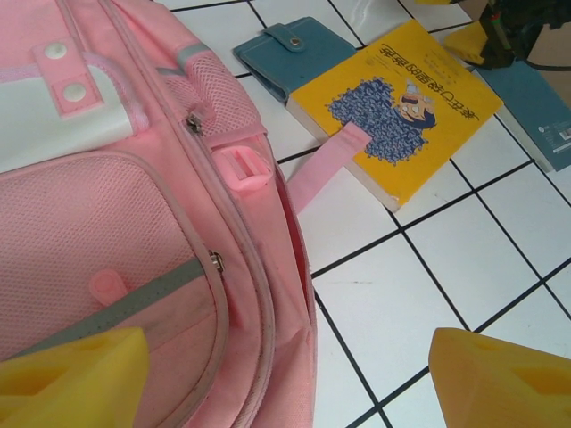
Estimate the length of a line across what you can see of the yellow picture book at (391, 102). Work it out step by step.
Physical span ≈ 14.1 cm
Endpoints: (348, 59), (448, 158)
Span in the image = √((448 - 348)² + (158 - 59)²) = 141 px
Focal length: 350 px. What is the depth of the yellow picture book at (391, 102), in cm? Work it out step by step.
Distance from the camera = focal length · physical span / span in the image = 350 · 14.1 / 141 = 35.0 cm
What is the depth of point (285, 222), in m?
0.232
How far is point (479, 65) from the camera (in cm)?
39.2
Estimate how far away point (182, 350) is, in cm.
16.5
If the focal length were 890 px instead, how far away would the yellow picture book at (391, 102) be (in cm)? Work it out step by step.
Distance from the camera = focal length · physical span / span in the image = 890 · 14.1 / 141 = 89.0 cm
